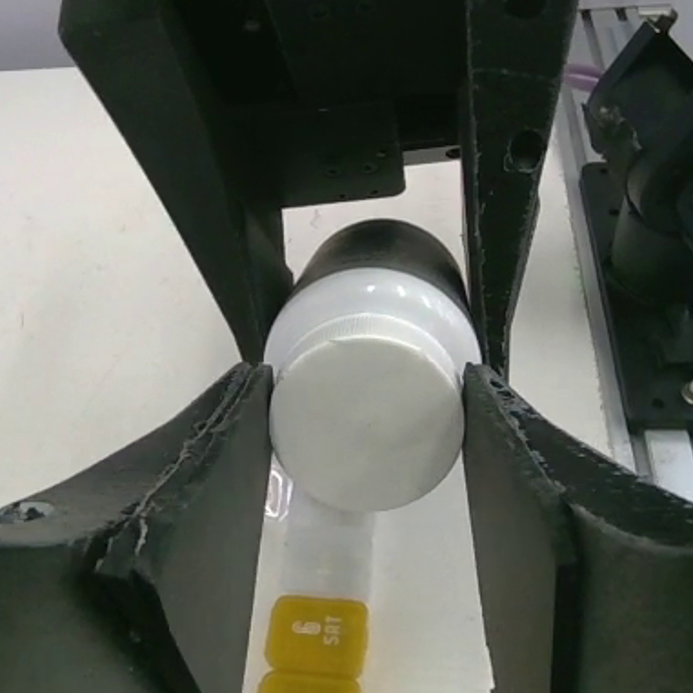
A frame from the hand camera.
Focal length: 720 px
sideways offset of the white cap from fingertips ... Right by 0.1 cm.
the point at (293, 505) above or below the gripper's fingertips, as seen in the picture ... Below.
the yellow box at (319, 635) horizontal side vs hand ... Left.
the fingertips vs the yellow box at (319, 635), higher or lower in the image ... Higher.
